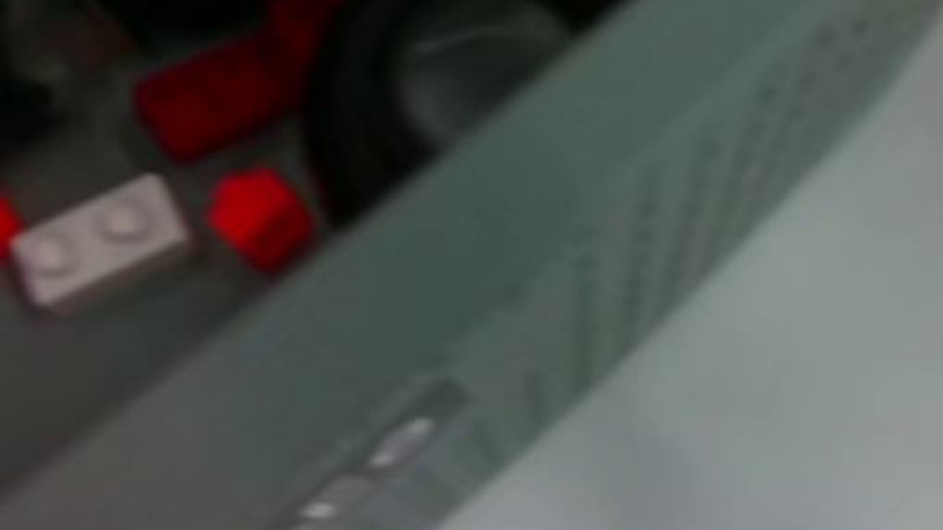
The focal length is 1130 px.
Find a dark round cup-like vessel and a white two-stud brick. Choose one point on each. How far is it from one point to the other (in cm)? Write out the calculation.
Dark round cup-like vessel: at (447, 49), depth ≈ 20.8 cm
White two-stud brick: at (102, 236), depth ≈ 22.8 cm
Offset across the image ≈ 7.9 cm
Depth offset = 22.8 − 20.8 = 2.0 cm
Straight-line distance = √(offset across the image² + depth offset²) = √(7.9² + 2.0²) = 8.1 cm
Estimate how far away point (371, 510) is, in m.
0.154
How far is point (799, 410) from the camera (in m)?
0.233
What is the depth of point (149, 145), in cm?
24.4
